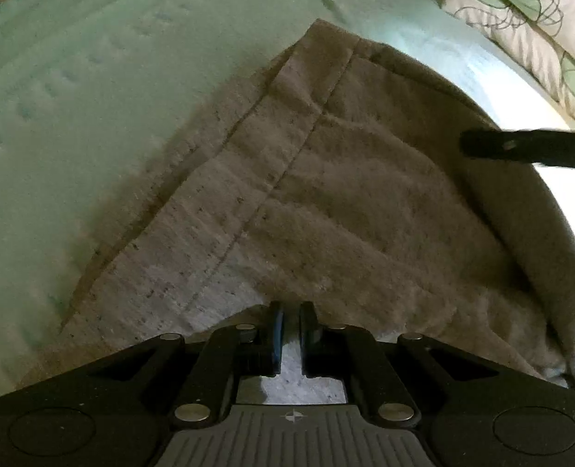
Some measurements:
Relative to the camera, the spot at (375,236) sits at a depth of 7.6 inches.
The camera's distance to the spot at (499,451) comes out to 1.7 inches.
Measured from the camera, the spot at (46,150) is 7.0 inches away.
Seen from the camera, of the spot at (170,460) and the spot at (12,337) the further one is the spot at (12,337).
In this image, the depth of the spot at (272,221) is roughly 7.1 inches.
